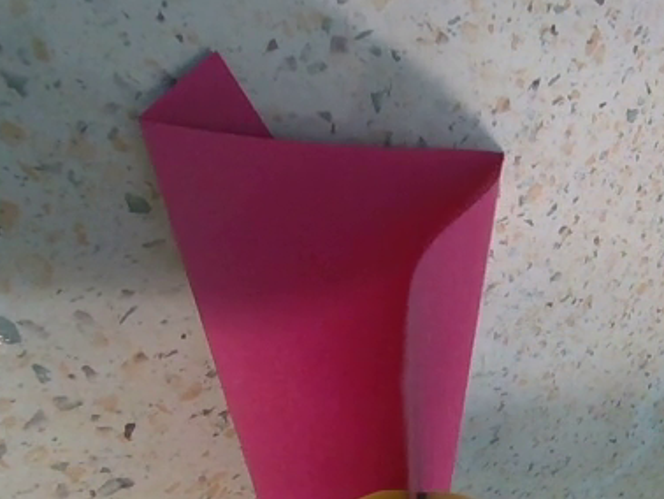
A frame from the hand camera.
Query: I'm wondering how far point (185, 434) is from the folded magenta paper at pixel (313, 313).
1: 3.4 centimeters
2: 7.6 centimeters
3: 5.1 centimeters
Result: 1
Query: how far away is point (185, 434) from the camera in this shot
1: 47.8 centimeters
2: 20.1 centimeters
3: 31.0 centimeters
4: 13.1 centimeters
Result: 4
Query: Check whether the folded magenta paper at pixel (313, 313) lies at a greater depth than point (501, 438).
1: No
2: Yes
Result: 1
Query: camera to point (34, 461) distance pls
1: 11.7 centimeters
2: 7.1 centimeters
Result: 1
Query: Find the distance between point (306, 79) and the camera.
1: 5.5 centimeters
2: 7.9 centimeters
3: 16.2 centimeters
4: 11.3 centimeters
Result: 4
